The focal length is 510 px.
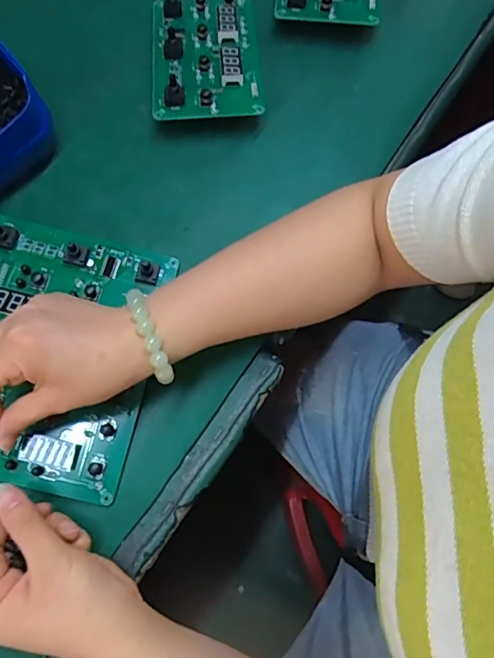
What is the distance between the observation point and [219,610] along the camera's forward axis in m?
0.978

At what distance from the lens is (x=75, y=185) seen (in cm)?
46.6

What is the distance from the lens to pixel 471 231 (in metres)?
0.288

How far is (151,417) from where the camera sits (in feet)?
1.316

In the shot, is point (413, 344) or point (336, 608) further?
point (413, 344)

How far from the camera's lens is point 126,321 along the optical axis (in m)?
0.338

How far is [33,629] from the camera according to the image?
30.8 centimetres

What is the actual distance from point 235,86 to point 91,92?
6.01 inches

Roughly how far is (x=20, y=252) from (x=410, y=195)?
0.309 metres

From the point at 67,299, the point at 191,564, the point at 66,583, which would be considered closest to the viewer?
the point at 66,583

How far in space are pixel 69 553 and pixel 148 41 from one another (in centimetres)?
46.9

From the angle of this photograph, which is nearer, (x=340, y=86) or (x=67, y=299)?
(x=67, y=299)

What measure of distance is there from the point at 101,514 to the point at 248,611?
731 millimetres

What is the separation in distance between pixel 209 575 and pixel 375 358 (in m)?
0.631

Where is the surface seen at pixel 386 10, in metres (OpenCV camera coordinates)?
(0.151, -0.345, 0.545)

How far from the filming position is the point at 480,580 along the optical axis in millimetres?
228

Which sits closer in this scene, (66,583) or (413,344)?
(66,583)

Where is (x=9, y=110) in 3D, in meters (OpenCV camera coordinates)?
(-0.212, -0.196, 0.442)

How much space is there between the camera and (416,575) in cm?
25.6

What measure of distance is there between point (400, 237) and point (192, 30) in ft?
1.061

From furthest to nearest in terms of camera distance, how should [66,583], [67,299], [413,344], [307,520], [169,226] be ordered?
[307,520] → [413,344] → [169,226] → [67,299] → [66,583]

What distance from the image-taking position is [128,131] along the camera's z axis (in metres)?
0.479

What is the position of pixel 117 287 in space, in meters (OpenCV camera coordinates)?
(-0.108, -0.035, 0.422)
